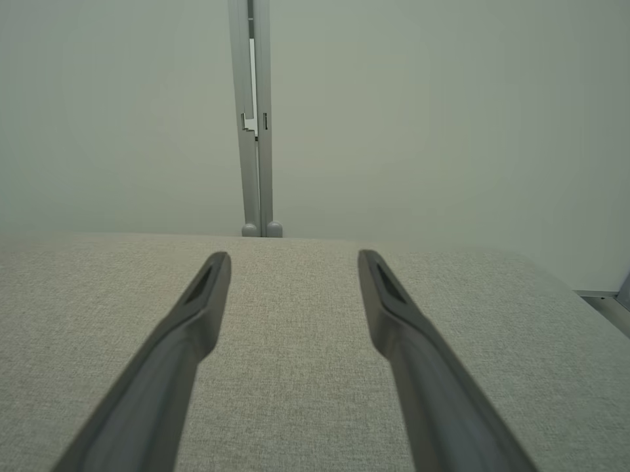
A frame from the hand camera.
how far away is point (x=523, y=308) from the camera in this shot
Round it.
34 centimetres
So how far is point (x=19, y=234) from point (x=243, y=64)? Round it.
49 centimetres
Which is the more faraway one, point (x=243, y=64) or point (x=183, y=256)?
point (x=243, y=64)
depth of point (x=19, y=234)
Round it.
44 centimetres
